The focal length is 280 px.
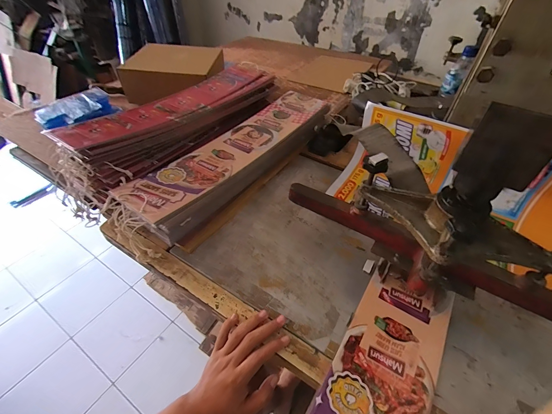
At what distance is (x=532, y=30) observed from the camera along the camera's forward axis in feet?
0.710

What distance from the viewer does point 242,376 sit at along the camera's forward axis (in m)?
0.375

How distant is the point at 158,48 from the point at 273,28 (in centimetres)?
119.6

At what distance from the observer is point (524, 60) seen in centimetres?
22.8

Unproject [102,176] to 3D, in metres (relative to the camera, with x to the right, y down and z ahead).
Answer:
(-0.318, -0.057, 0.515)

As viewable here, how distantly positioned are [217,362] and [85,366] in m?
1.148

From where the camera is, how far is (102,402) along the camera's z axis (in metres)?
1.112

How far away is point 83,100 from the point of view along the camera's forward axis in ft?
2.606

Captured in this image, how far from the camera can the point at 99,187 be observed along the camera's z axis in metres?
0.533

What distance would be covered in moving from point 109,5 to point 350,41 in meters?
1.579

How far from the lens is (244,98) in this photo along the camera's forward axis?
29.85 inches

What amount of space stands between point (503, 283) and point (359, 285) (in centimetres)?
19.3

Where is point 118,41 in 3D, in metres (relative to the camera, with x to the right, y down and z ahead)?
(-1.065, -1.120, 1.903)

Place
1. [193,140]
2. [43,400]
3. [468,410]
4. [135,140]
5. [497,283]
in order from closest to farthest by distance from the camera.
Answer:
1. [468,410]
2. [497,283]
3. [135,140]
4. [193,140]
5. [43,400]

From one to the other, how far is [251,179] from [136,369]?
1.093 metres

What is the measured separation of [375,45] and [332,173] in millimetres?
1295

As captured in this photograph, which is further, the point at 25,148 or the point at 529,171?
the point at 25,148

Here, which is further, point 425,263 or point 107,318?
point 107,318

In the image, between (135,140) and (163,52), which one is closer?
(135,140)

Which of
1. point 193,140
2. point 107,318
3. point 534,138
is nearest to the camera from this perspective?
point 534,138

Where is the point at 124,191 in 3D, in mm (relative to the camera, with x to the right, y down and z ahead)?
(-266, -27, 492)

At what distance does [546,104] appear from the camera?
23.7 centimetres

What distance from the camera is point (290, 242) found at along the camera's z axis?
0.525m
